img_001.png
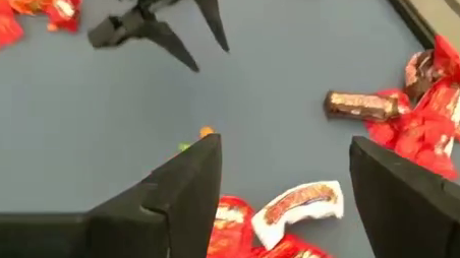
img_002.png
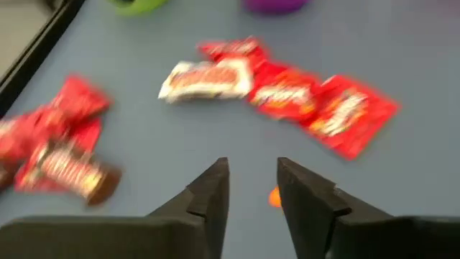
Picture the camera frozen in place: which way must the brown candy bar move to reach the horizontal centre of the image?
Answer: right
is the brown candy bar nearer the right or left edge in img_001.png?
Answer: right
